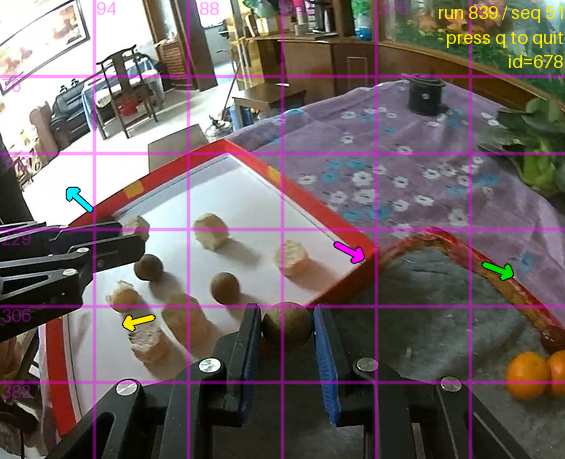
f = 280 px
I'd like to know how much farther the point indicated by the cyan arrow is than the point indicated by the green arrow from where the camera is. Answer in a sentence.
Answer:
The point indicated by the cyan arrow sits 184.0cm further back.
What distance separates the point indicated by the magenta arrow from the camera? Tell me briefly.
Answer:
About 19.7cm from the camera.
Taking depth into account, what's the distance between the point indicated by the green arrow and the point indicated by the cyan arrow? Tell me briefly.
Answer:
About 289.4cm, straight-line.
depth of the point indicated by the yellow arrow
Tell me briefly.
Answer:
Looks like 18.8cm.
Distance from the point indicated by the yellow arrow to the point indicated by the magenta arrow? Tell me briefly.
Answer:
Roughly 19.4cm in a straight line.
